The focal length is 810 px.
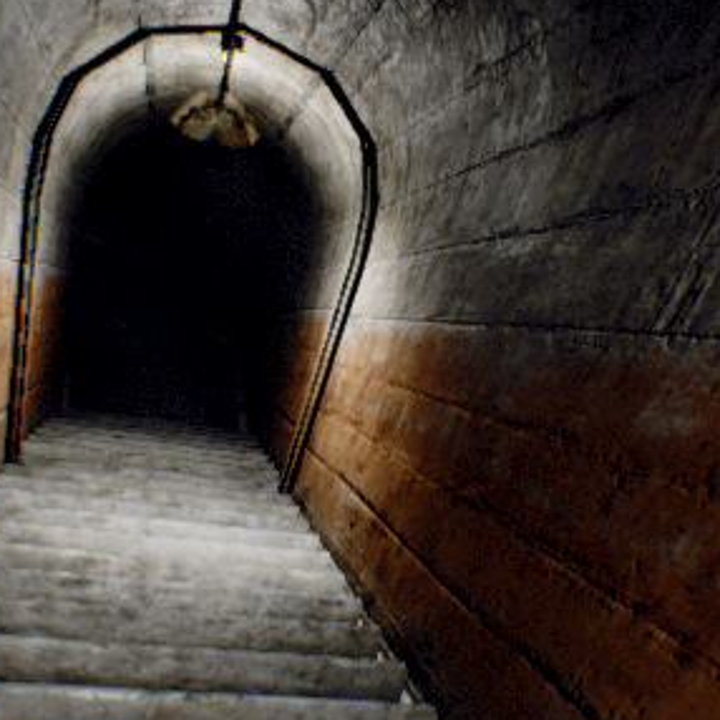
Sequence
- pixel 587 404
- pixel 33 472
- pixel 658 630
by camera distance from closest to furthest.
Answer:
pixel 658 630 → pixel 587 404 → pixel 33 472

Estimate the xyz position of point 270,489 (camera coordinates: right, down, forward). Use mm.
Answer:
(-580, 809, 5417)

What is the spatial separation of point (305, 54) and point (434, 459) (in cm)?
199

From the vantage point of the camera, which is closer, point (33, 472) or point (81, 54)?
point (81, 54)

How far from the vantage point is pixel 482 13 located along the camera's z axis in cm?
235

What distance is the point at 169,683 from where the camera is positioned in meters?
2.54

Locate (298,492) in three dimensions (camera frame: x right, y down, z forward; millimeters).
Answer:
(-369, 763, 5008)

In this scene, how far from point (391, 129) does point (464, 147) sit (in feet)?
2.66

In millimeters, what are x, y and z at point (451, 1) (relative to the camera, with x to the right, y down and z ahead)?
(295, -1156, 2453)

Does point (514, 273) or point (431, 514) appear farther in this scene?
point (431, 514)

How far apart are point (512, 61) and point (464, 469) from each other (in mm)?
1252

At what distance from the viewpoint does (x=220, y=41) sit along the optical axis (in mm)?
3850

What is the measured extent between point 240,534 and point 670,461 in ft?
9.64

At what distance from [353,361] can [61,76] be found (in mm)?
1921

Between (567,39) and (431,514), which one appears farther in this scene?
(431,514)

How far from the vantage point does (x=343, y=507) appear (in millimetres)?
3903

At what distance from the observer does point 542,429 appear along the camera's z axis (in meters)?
2.08

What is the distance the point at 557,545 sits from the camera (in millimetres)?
1936

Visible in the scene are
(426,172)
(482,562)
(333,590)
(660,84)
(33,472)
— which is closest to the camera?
(660,84)

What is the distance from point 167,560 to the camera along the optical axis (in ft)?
11.5

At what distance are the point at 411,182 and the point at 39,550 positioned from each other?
7.10 feet

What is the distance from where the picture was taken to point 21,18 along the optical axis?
104 inches

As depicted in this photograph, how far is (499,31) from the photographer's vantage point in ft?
7.67
